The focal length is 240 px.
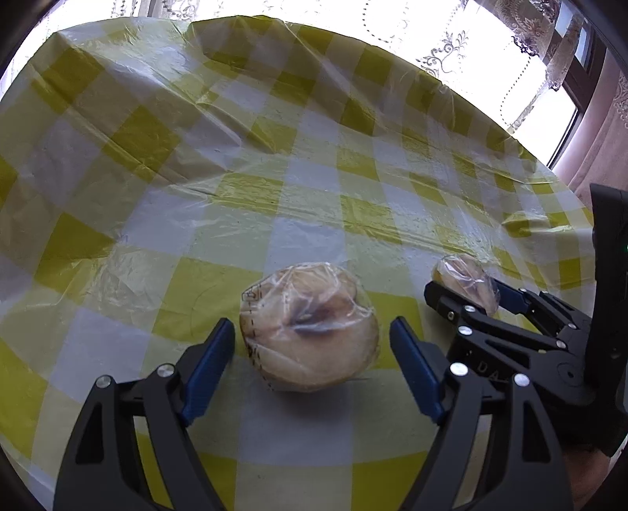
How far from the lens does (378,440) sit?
0.099m

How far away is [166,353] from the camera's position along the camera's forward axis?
0.102 meters

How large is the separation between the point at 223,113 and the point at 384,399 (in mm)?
298

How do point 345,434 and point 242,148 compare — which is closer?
point 345,434

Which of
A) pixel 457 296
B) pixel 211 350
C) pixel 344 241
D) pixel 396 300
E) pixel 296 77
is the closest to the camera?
pixel 211 350

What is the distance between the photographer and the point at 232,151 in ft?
0.733

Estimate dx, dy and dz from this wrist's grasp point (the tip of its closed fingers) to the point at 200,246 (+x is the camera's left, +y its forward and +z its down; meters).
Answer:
(0.076, 0.020, -0.043)

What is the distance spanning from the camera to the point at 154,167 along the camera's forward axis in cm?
16.0

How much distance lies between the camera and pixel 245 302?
10.6 cm

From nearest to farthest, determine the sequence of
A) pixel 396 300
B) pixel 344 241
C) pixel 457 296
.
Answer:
pixel 457 296 → pixel 396 300 → pixel 344 241

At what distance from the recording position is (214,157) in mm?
206

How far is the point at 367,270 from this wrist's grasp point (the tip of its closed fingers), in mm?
66

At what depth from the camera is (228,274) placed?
0.143m

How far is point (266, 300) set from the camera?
10.4 centimetres

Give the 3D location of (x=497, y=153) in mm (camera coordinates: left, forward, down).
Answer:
(-415, 389, -237)

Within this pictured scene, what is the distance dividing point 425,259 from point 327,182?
0.124 m

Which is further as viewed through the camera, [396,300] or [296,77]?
[296,77]

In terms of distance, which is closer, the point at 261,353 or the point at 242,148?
the point at 261,353

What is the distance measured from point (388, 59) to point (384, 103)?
0.299 feet

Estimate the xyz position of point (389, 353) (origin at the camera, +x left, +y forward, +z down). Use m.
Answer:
(-0.047, 0.136, 0.058)

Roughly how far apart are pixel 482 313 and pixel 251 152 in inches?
10.00

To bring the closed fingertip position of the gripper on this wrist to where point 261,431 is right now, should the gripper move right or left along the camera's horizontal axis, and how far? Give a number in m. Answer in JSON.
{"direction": "left", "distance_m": 0.024}

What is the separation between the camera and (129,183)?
0.143m

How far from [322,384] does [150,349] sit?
0.090 meters

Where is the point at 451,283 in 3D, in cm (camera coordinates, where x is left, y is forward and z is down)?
(-9.7, 15.0, 1.7)

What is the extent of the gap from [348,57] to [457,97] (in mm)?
237

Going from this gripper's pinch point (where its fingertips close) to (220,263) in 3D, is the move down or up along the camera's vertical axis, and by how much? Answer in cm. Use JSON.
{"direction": "up", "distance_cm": 3.2}
